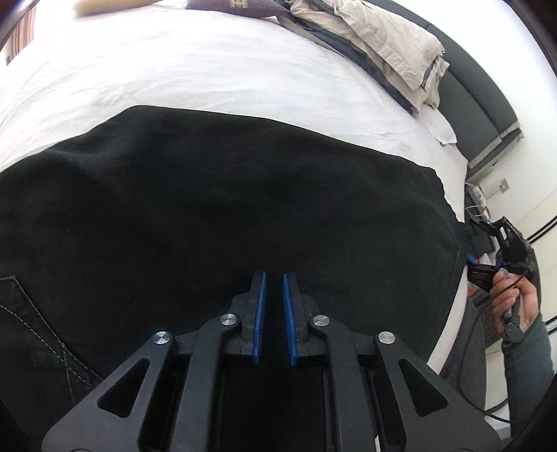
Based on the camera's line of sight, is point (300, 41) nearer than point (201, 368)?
No

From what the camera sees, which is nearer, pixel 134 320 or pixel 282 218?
pixel 134 320

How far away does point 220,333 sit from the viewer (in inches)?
2.52

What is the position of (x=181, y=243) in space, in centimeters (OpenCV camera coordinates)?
(-4.9, 0.9, 10.7)

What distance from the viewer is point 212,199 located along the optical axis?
0.126 m

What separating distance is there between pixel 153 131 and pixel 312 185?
0.129m

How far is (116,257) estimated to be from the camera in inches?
3.47

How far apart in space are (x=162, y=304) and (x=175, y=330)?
1.5 cm

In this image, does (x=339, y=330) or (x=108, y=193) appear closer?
(x=339, y=330)

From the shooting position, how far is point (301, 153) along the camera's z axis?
0.569 ft

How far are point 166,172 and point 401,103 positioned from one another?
94.5 cm

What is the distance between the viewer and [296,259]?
130 millimetres

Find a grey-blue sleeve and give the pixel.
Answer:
[533,362]

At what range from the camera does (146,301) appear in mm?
88

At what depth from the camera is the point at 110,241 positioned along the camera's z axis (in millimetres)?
89

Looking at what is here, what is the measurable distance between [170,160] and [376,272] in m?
0.167

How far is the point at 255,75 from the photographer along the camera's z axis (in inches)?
8.54

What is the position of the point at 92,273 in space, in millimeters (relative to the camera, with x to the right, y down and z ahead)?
(-93, 25, 79)
